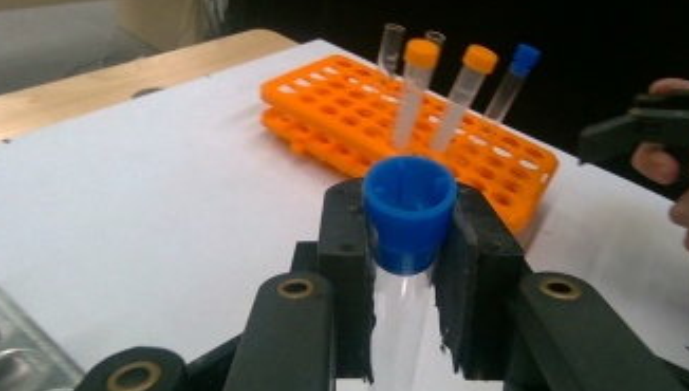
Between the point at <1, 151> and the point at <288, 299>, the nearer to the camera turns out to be the point at <288, 299>.
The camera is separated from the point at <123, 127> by 39.7 cm.
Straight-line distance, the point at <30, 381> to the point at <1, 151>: 26.3 cm.
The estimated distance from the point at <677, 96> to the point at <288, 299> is 33.3 cm.
